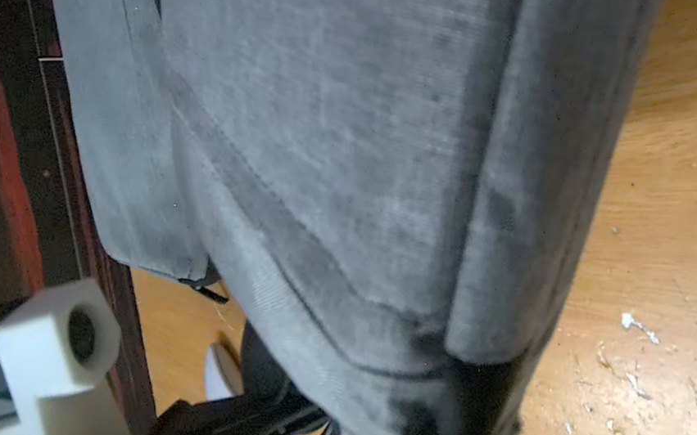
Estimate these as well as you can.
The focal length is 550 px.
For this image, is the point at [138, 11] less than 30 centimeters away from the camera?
No.
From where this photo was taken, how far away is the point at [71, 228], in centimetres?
Approximately 80.2 centimeters.
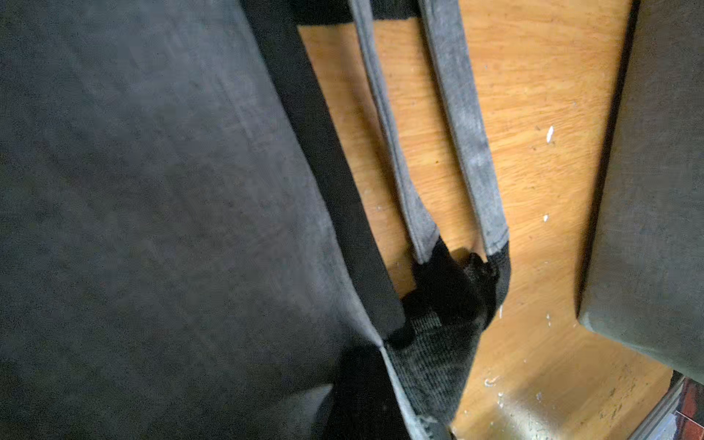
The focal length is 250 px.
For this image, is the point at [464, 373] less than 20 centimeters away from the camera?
Yes.
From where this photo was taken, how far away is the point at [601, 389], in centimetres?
Approximately 25.3 centimeters.
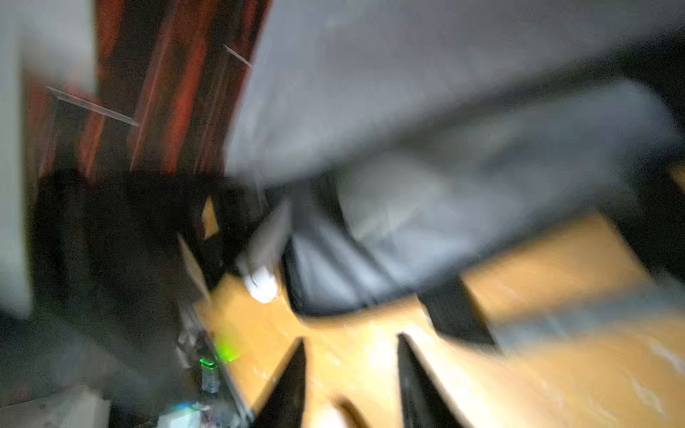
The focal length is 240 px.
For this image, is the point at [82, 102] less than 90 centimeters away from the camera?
Yes.
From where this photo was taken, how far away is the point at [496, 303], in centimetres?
Approximately 18.1 centimeters.
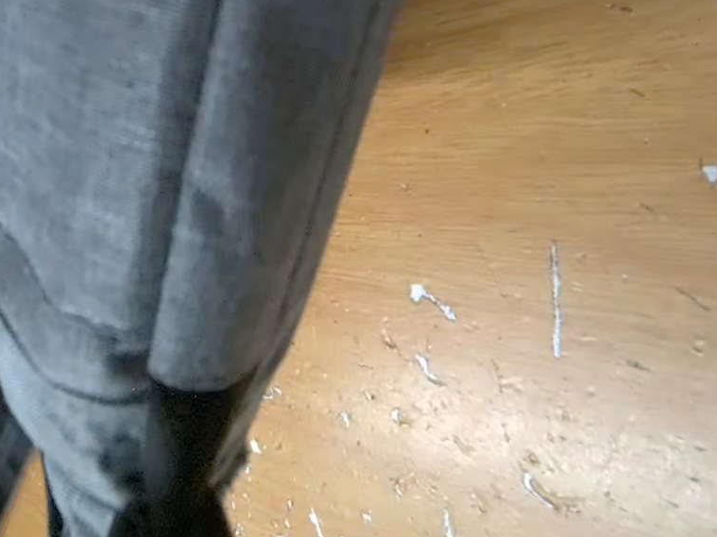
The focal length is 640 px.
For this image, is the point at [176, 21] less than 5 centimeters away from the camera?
No.
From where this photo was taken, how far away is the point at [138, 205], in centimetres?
Approximately 7.5 centimeters.
